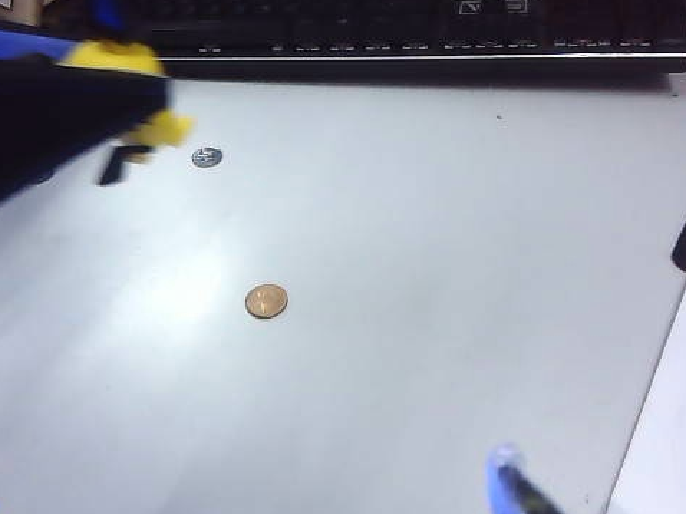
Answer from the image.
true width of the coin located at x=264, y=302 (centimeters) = 2.0
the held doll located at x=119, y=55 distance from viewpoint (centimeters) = 21.7
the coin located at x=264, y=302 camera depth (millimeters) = 306
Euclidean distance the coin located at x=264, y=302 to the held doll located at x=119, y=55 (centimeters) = 13.6
